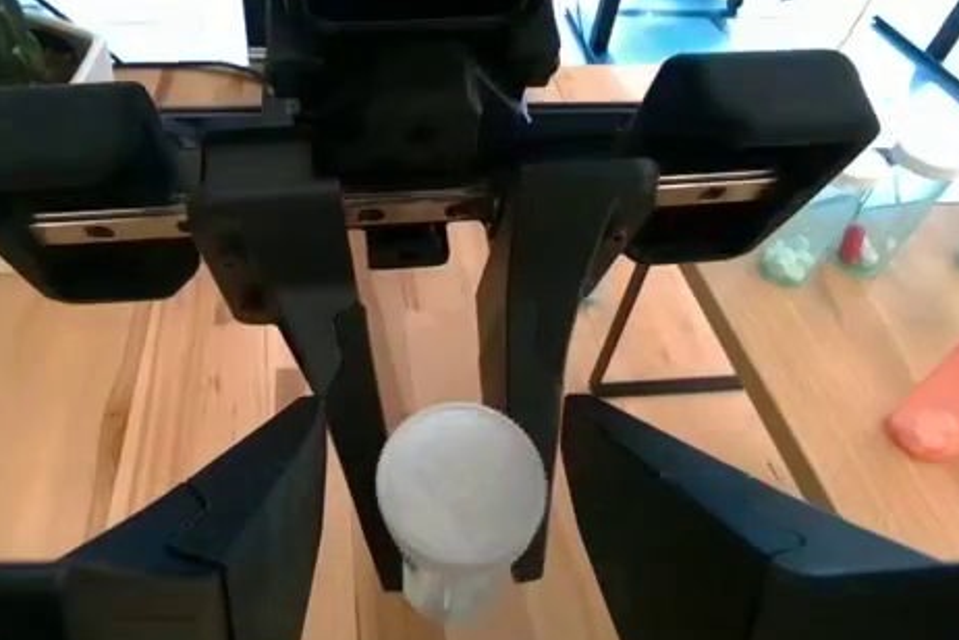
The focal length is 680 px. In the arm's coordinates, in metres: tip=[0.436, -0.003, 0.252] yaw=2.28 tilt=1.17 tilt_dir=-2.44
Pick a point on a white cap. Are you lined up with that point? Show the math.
White cap: at (463, 489)
Spot straight below the gripper: (455, 420)
Error right in the image ≈ 0.000 m
Error up in the image ≈ -0.013 m
Image right, in the arm's axes = (cos(yaw), sin(yaw)) = (cos(2.28), sin(2.28)) = (-0.651, 0.759)
Image up, in the arm's axes = (-sin(yaw), cos(yaw)) = (-0.759, -0.651)
Move = error right × image right + error up × image up = 0.000 × (-0.651, 0.759) + (-0.013) × (-0.759, -0.651) = (0.010, 0.008) m
Target = tip + move = (0.436, -0.003) + (0.010, 0.008) = (0.446, 0.005) m
Distance to move = √(0.010² + 0.008²) = 0.013 m
Lined up (within 0.02 m)? 0.013 < 0.02, so yes
